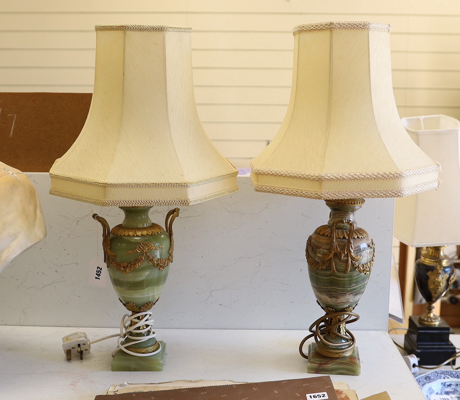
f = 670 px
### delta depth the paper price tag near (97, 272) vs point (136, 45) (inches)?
8.5

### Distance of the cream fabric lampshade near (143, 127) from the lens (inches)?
42.6

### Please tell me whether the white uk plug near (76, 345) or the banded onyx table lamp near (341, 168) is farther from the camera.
white uk plug

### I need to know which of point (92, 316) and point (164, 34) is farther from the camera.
point (92, 316)

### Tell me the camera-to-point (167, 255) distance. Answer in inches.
46.2

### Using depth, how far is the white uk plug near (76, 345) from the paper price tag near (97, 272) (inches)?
5.6

